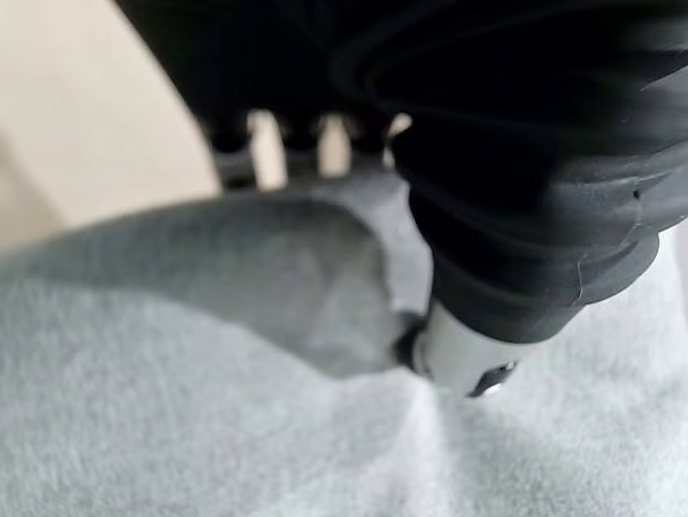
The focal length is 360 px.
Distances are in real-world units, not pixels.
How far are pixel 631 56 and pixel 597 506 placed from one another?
11.6 centimetres

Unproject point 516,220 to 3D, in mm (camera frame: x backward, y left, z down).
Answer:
(-55, -26, -6)

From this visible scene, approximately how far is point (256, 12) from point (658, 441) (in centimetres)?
15.5

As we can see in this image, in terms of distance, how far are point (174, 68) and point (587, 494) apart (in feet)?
0.52

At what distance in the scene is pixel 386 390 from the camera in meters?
0.10

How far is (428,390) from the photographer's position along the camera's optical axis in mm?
102

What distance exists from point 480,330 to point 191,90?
0.09 meters

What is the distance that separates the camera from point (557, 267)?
0.06 metres

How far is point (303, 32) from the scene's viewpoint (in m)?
0.07

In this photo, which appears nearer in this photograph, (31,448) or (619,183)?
(619,183)

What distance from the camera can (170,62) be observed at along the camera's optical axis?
0.09 metres

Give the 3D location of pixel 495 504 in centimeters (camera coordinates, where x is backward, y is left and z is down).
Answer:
(-9.7, -4.3, 6.9)

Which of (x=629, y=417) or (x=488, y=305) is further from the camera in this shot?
(x=629, y=417)

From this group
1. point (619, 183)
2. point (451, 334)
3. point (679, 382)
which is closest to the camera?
point (619, 183)

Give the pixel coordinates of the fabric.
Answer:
[321, 467]

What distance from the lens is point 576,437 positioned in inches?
4.12

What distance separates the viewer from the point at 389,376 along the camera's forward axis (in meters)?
0.10

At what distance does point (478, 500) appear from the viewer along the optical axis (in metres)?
0.10
